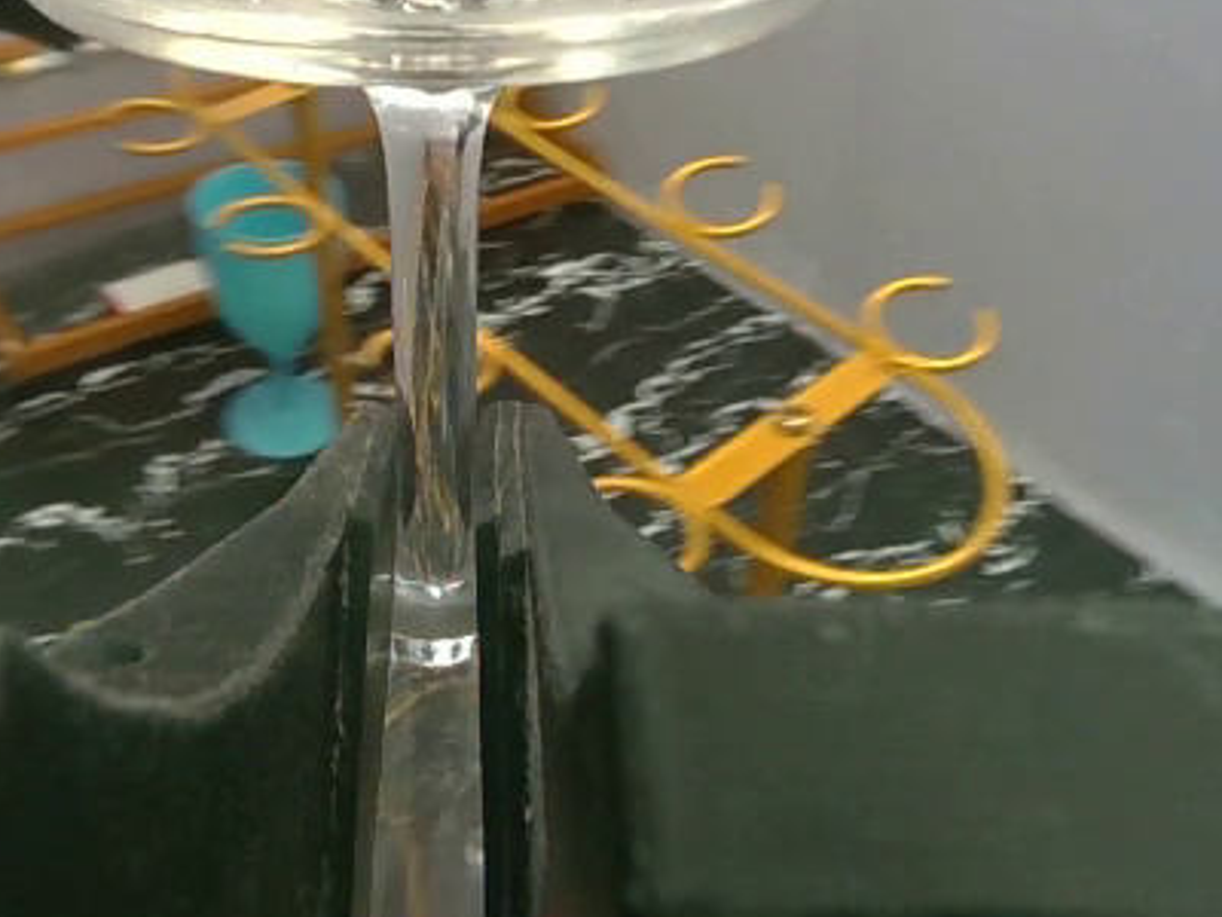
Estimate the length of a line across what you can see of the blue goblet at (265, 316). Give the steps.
True span: about 18.3 cm
Edge pixels: (240, 167), (289, 457)
Span in the image = sqrt((289 - 240)^2 + (457 - 167)^2) = 294 px
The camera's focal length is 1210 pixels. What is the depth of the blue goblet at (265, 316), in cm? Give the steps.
Distance = focal length * true span / span in the image = 1210 * 18.3 / 294 = 75.3 cm
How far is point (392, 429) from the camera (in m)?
0.129
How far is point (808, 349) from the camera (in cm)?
85.0
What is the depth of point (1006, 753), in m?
0.032
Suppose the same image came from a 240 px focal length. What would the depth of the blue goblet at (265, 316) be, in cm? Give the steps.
Distance = focal length * true span / span in the image = 240 * 18.3 / 294 = 14.9 cm
